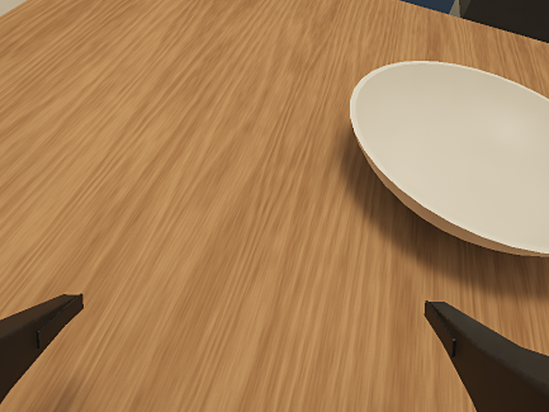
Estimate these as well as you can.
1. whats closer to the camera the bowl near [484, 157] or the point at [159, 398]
point at [159, 398]
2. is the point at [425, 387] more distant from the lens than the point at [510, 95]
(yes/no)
no
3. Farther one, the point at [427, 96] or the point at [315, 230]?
point at [427, 96]
